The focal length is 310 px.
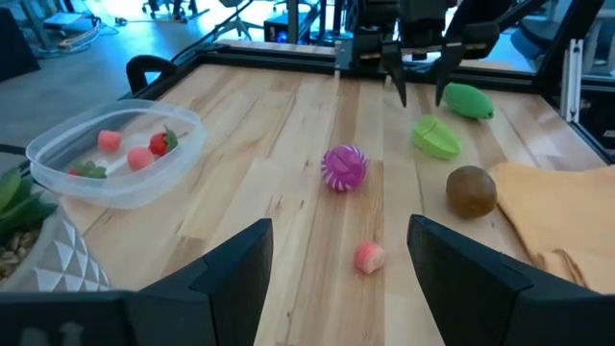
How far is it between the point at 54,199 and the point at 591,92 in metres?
0.855

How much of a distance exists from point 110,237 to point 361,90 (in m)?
0.483

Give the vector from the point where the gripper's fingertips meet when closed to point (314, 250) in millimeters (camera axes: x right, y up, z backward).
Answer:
(-6, -55, -202)

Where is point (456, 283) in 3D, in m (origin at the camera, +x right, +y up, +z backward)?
(0.036, -0.026, -0.076)

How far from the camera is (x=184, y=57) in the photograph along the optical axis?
2.248 ft

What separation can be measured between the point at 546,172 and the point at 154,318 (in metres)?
0.483

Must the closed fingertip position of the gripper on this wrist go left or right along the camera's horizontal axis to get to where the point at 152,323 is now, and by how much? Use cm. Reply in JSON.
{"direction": "left", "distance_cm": 3.1}

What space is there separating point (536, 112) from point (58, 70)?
3.754m

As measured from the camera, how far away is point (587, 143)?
1.599ft

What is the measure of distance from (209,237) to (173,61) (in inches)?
19.26

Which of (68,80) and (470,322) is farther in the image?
(68,80)

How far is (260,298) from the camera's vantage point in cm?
8.9

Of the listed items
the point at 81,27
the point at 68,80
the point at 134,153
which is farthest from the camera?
the point at 81,27

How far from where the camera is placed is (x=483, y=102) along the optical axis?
0.516 meters

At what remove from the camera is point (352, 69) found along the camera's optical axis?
64.9 cm

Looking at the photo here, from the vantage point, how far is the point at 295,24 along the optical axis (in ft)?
5.998

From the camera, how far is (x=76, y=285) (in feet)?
0.568

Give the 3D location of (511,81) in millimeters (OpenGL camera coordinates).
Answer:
(416, 197, -638)

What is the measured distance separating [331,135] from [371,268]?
247mm

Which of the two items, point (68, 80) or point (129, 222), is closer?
point (129, 222)

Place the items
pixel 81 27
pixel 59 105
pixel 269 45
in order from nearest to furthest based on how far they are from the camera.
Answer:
pixel 269 45 → pixel 59 105 → pixel 81 27

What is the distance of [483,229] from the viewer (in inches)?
13.35

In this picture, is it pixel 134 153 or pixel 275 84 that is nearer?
pixel 134 153

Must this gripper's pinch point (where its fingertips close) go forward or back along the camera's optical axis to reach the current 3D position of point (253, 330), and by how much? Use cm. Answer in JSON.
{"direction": "back", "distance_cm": 2.6}

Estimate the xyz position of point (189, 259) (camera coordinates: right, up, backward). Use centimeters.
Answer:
(-11.6, -8.0, -29.9)

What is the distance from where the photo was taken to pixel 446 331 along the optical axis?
0.269 feet

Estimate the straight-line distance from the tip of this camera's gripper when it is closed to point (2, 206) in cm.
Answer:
18.4
